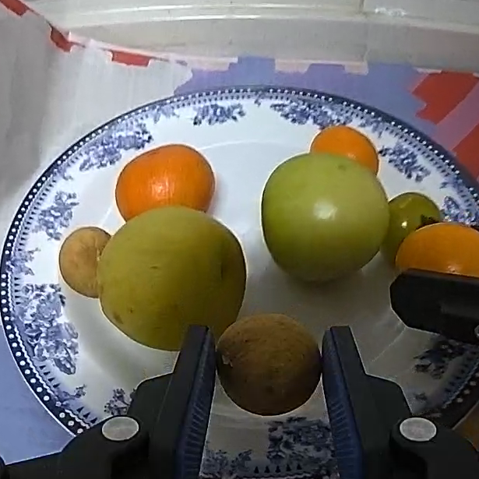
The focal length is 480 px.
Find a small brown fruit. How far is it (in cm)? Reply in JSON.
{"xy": [83, 260], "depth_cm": 16.9}
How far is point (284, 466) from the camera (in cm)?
13.0
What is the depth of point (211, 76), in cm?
29.4
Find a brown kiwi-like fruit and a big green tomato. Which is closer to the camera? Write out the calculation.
Brown kiwi-like fruit: at (268, 364), depth: about 11.2 cm
Big green tomato: at (325, 216), depth: about 16.6 cm
Compare the depths: 11.2 < 16.6
Closer to the camera: brown kiwi-like fruit
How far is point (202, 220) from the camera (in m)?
0.156
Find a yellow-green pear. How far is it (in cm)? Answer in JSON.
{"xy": [170, 278], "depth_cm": 14.1}
